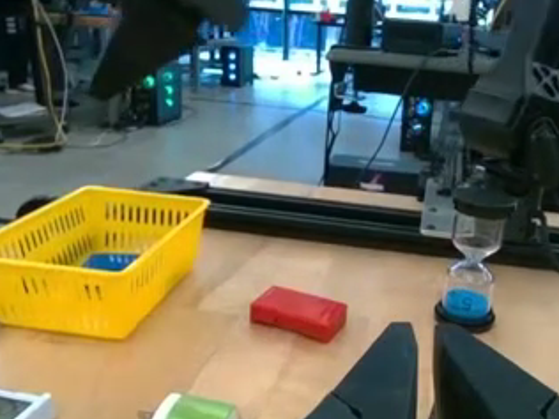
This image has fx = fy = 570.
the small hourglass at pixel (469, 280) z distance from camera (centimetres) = 40.7
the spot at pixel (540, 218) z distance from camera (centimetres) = 50.8
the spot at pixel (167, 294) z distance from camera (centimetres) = 45.5
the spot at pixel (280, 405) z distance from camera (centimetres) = 32.8
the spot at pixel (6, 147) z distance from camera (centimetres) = 397.9
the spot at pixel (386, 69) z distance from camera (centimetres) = 93.2
